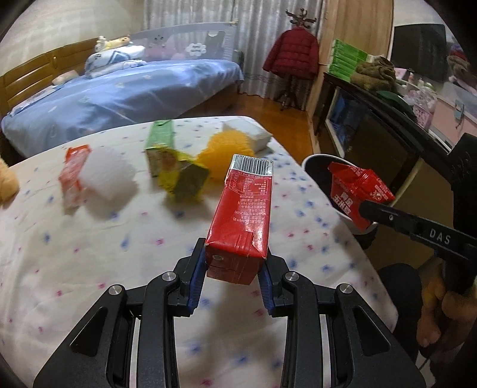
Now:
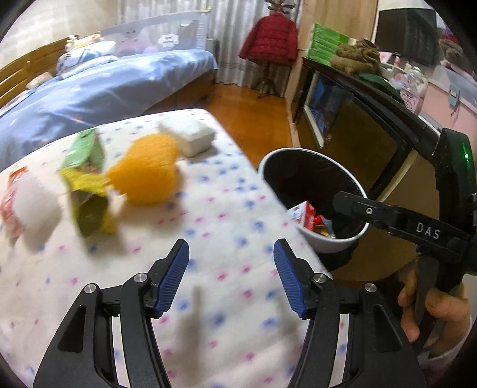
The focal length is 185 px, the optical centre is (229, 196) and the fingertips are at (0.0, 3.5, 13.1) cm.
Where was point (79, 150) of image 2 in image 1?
[158, 135]
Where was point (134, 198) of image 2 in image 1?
[219, 176]
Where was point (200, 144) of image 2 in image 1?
[261, 143]
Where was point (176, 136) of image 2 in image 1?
[245, 135]
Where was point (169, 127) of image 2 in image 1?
[234, 128]
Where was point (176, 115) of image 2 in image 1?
[234, 119]
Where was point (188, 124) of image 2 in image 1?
[251, 127]
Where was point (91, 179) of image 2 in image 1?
[189, 156]
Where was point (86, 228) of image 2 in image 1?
[181, 194]
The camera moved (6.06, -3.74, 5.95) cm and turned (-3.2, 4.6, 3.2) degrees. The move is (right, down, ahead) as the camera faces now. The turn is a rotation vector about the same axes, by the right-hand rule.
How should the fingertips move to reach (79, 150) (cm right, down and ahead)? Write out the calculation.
In image 1: (158, 135)
Lens distortion: too large to triangulate
Depth by eye ≈ 16.2 cm
Right of the camera ≈ -18.2 cm
Down from the camera ≈ -5.5 cm
From the fingertips = (right, down, depth) - fingertips = (-18.2, -5.5, 16.2) - (0.0, 3.5, 13.1) = (-18.2, -9.0, 3.1) cm
Would the fingertips close on that exact spot? no
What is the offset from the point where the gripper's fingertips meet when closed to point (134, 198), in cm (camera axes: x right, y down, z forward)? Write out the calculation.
In image 1: (219, 176)
Lens distortion: too large to triangulate
Depth by eye ≈ 16.0 cm
Right of the camera ≈ -9.2 cm
Down from the camera ≈ 0.2 cm
From the fingertips = (right, down, depth) - fingertips = (-9.2, 0.2, 16.0) - (0.0, 3.5, 13.1) = (-9.2, -3.3, 2.9) cm
Would the fingertips close on that exact spot? no
